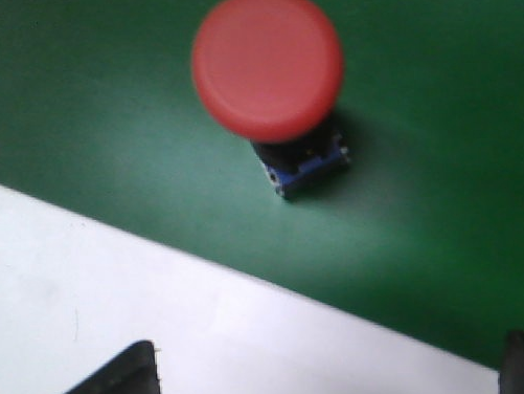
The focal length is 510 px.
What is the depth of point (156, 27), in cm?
21.2
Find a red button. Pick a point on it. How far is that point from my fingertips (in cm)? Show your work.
Where the fingertips would meet: pixel (340, 376), depth ≈ 11.7 cm
Red button: pixel (266, 50), depth ≈ 12.9 cm
Ahead = object depth − fingertip depth = 12.9 − 11.7 = 1.2 cm
Right of the fingertips ≈ -1.8 cm
Down from the fingertips ≈ -7.8 cm
Distance = √(ahead² + right² + down²) = √(1.2² + (-1.8)² + (-7.8)²) = 8.1 cm
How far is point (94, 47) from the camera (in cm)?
21.2
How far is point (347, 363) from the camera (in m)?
0.263
